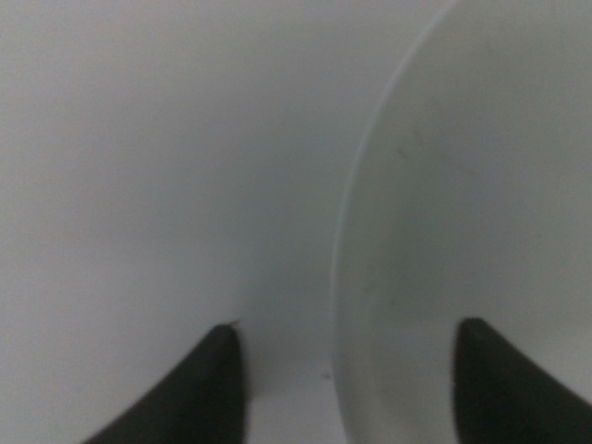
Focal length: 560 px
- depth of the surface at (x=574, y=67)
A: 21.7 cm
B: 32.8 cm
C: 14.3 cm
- C
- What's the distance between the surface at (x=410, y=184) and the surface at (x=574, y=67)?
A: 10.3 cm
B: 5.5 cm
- B
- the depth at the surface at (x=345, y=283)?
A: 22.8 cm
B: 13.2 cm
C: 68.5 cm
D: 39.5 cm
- B
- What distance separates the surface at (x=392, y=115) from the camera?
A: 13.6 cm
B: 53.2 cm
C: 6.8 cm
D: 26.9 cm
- A
